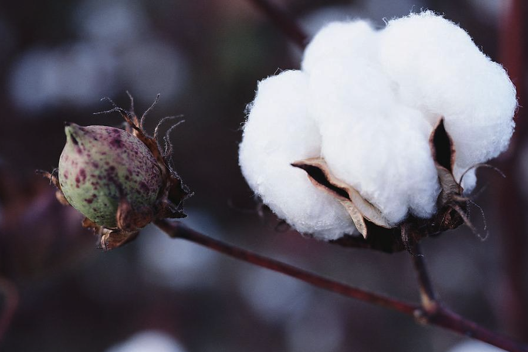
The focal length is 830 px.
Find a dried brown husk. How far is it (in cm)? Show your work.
Location: (376, 219)
Opposite edges: (318, 187), (462, 196)
Apparent span = √((462 − 318)² + (196 − 187)²) = 144 px
Real span ≈ 4.4 cm
Distance = focal length × real span / apparent span = 830 × 4.4 / 144 = 25.4 cm
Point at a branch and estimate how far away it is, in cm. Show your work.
Location: (281, 267)
Opposite edges: (154, 222), (412, 311)
Apparent span = √((412 − 154)² + (311 − 222)²) = 273 px
Real span ≈ 9.9 cm
Distance = focal length × real span / apparent span = 830 × 9.9 / 273 = 30.1 cm
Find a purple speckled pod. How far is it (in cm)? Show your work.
Location: (107, 172)
Opposite edges: (64, 148), (155, 199)
Apparent span = √((155 − 64)² + (199 − 148)²) = 104 px
Real span ≈ 3.2 cm
Distance = focal length × real span / apparent span = 830 × 3.2 / 104 = 25.5 cm
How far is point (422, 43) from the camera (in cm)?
25.7
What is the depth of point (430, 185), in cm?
24.9
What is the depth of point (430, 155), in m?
0.247
